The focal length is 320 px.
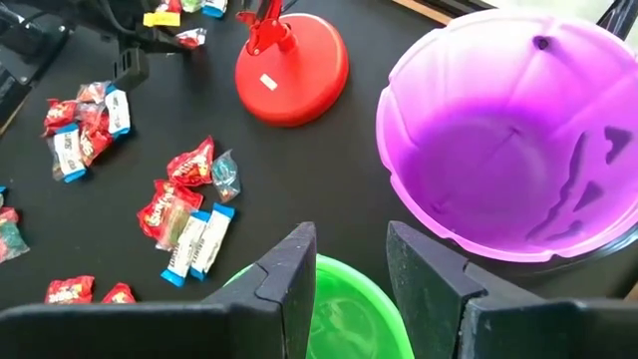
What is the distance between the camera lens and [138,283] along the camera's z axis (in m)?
0.429

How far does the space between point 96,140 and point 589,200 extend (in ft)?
1.973

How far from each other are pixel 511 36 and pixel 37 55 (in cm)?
71.7

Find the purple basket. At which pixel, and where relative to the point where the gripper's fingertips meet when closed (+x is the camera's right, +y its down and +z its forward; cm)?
(508, 150), offset (17.6, -5.0, 21.8)

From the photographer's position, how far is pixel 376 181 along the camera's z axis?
0.370 metres

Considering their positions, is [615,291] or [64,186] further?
[64,186]

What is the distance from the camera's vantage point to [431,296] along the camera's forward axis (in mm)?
72

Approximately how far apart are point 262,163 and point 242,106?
0.089 meters

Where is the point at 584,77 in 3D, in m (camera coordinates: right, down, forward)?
(0.195, -0.078, 0.241)

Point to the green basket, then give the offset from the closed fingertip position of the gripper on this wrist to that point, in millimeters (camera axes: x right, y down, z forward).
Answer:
[343, 314], offset (8, 121, 227)

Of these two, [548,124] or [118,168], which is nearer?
[548,124]

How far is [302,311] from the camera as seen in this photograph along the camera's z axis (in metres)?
0.078

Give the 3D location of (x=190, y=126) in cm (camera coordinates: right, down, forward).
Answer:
(-19.1, -7.7, 45.7)

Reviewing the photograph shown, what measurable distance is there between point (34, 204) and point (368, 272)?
538 millimetres

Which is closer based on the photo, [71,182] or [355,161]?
[355,161]

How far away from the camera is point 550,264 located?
30.6 cm

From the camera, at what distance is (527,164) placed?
0.319 metres

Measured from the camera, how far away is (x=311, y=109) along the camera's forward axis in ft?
1.266

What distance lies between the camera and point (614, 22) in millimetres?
302
